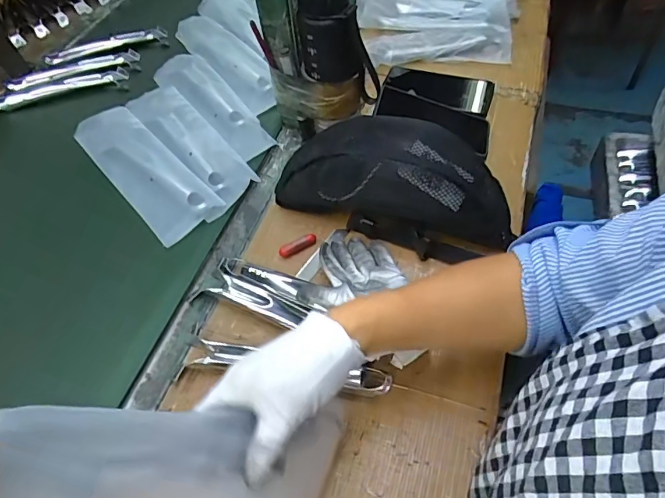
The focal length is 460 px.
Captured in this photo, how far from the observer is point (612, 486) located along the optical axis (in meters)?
0.204

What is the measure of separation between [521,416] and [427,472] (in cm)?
13.5

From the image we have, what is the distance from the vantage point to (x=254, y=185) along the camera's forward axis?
2.031ft

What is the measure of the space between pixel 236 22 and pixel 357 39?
0.407 metres

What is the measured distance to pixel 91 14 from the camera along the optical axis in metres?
0.969

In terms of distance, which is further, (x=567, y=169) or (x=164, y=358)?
(x=567, y=169)

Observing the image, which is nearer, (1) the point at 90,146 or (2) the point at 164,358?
(2) the point at 164,358

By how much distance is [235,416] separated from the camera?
0.997ft

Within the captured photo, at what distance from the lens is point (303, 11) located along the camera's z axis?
0.524 metres

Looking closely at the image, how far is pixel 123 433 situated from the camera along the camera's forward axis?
263mm

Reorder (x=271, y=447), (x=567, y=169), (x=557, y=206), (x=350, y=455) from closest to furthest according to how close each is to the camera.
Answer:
(x=271, y=447)
(x=350, y=455)
(x=557, y=206)
(x=567, y=169)

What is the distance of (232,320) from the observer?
0.507m

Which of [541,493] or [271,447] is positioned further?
[271,447]

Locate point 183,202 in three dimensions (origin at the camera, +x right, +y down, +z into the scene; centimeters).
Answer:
(-19.6, -6.2, 60.3)

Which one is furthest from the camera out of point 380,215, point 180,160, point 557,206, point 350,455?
point 557,206

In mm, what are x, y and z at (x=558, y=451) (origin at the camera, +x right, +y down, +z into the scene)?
(114, 103, 232)

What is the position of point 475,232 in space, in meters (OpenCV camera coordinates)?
(0.164, -0.019, 0.526)

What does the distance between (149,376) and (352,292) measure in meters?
0.228

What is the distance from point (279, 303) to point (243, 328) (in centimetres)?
5.0

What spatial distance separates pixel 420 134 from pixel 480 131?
0.140 meters

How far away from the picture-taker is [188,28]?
84.9 cm

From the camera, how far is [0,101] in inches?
29.98

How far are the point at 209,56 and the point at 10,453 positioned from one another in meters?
0.732
